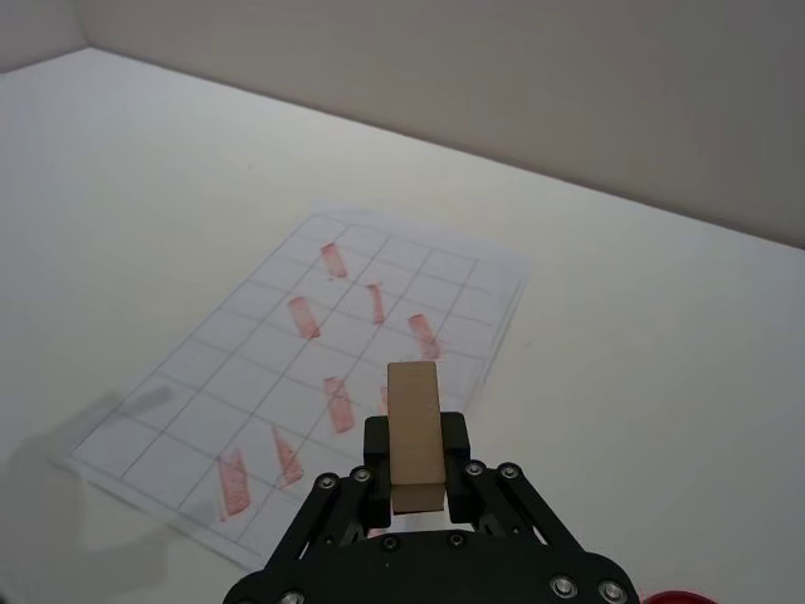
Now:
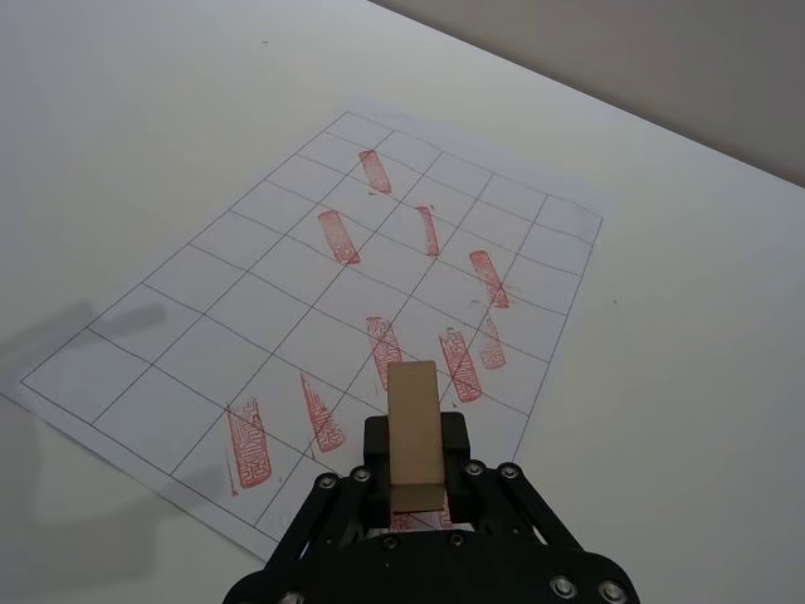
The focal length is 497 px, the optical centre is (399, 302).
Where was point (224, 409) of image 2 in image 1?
[215, 459]
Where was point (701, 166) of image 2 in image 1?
[612, 217]
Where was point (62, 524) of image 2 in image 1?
[100, 552]
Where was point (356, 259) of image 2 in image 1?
[317, 334]
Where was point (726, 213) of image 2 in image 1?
[632, 255]
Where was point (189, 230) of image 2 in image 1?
[189, 327]
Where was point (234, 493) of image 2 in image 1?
[222, 520]
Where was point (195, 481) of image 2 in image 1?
[194, 514]
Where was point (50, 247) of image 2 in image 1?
[88, 352]
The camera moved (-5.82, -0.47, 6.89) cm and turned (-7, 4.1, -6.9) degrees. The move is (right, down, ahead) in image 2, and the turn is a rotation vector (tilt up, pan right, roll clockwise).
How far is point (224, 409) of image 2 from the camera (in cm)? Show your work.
Same point in image 1: (215, 459)
Lens distortion: small
Corrected for the turn = (215, 459) rotated by (7, -4.1, 6.9) degrees = (165, 373)
Shift in x = 165 - 224 = -59 px
Pixels from centre = 165 - 399 = -234 px
Depth = (focal length · move right - pixels from centre · move ahead) / shift = (497 · (-5.82) - (-234) · 6.89) / (-59) = (-2892.54 - (-1612.26)) / (-59) = -1280.28 / (-59) = 21.7 cm
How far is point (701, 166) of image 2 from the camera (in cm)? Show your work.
Same point in image 1: (612, 217)
Lens distortion: small
Corrected for the turn = (612, 217) rotated by (7, -4.1, 6.9) degrees = (588, 181)
Shift in x = 588 - 701 = -113 px
Pixels from centre = 588 - 399 = 189 px
Depth = (focal length · move right - pixels from centre · move ahead) / shift = (497 · (-5.82) - 189 · 6.89) / (-113) = (-2892.54 - 1302.21) / (-113) = -4194.75 / (-113) = 37.1 cm
